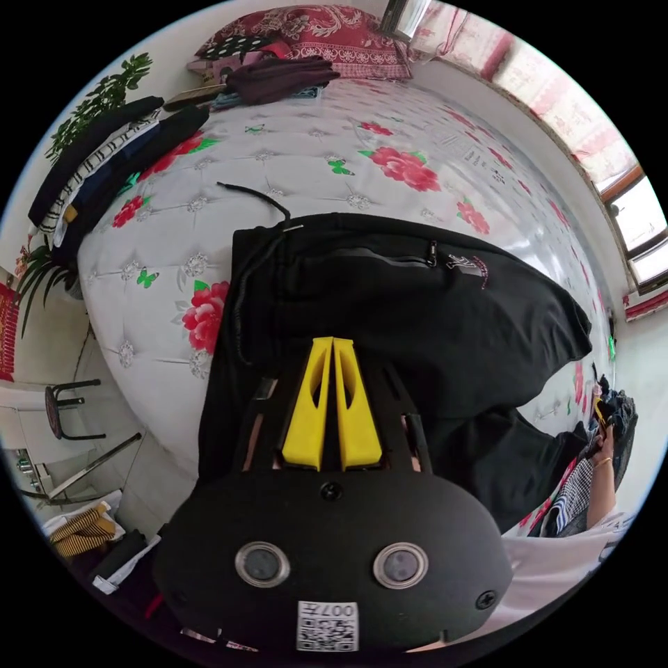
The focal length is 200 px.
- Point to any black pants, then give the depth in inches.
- [431, 327], 7.3 inches
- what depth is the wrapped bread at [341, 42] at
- No wrapped bread in view.
